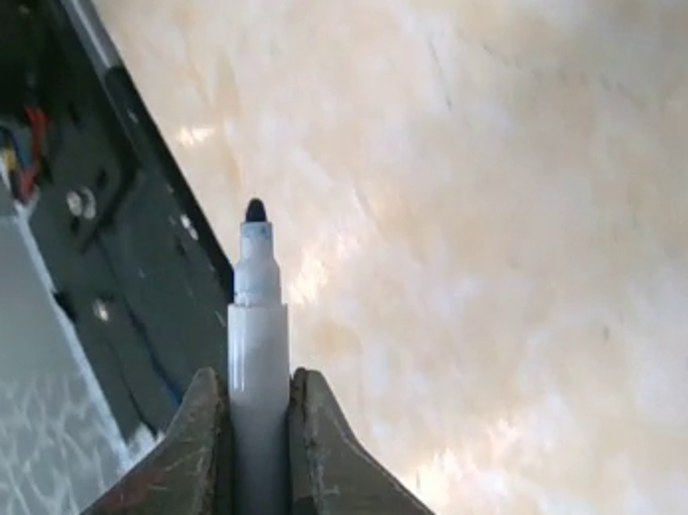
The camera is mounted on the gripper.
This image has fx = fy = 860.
Say the depth of the surface at 397,488. (Unit: inches) 3.7 inches
Tell me how far into the scene the surface at 558,319 sits, measured from the camera. (Unit: inches) 9.1 inches
Check whether the surface at 453,218 lies at a greater depth than the surface at 127,262. nope
How much larger is the depth of the surface at 40,98 than that of the surface at 427,103? (Unit: inches) 5.6 inches
What is the distance between the surface at 453,218 and the surface at 474,262, measured point to point? (Unit: inches) 0.6 inches
